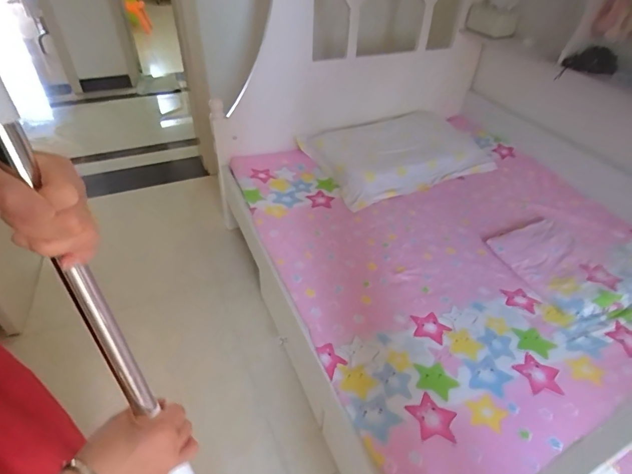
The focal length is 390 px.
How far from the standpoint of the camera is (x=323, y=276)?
3.633 ft

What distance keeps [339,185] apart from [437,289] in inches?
22.16

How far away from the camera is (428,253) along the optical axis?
1.202 m

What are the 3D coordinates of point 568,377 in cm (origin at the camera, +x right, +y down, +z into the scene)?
(57.9, 32.2, 90.2)

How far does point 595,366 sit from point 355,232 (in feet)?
2.330

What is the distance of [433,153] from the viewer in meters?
1.545

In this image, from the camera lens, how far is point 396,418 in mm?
812

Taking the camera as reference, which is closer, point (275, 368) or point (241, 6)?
point (275, 368)

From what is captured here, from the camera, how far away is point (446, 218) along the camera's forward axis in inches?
53.42

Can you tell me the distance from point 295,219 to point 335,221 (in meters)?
0.133

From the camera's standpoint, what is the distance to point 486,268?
1.170 meters

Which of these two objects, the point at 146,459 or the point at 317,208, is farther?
the point at 317,208

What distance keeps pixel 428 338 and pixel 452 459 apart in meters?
0.282

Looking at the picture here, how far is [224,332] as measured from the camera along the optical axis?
1411 mm

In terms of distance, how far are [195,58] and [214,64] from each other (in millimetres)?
165

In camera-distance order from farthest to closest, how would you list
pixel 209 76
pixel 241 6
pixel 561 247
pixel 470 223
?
1. pixel 209 76
2. pixel 241 6
3. pixel 470 223
4. pixel 561 247

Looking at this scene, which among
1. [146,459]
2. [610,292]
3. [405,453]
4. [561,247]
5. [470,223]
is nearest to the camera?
[146,459]

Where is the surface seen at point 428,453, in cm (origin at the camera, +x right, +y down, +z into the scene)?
(21.8, 41.9, 76.2)

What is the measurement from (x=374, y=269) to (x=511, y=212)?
0.601m

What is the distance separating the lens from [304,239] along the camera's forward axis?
1.233 meters

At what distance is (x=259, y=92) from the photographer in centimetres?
165.4

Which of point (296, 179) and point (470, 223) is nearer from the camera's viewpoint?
point (470, 223)

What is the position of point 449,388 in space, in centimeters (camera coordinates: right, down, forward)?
(29.6, 33.6, 87.2)
